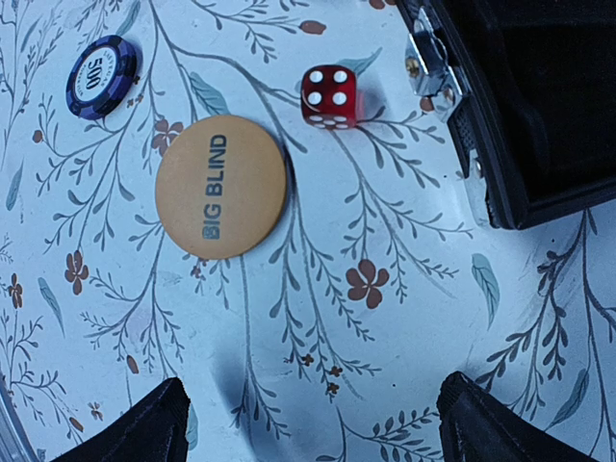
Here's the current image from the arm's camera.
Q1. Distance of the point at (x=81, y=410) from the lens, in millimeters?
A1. 121 millimeters.

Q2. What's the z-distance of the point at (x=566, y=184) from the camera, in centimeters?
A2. 6.3 centimeters.

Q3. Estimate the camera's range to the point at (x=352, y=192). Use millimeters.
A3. 100 millimeters.

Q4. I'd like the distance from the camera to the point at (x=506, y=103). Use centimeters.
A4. 5.9 centimeters.

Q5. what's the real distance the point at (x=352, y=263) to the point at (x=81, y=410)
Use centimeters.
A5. 15.5 centimeters.

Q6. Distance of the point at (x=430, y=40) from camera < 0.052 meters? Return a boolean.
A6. False

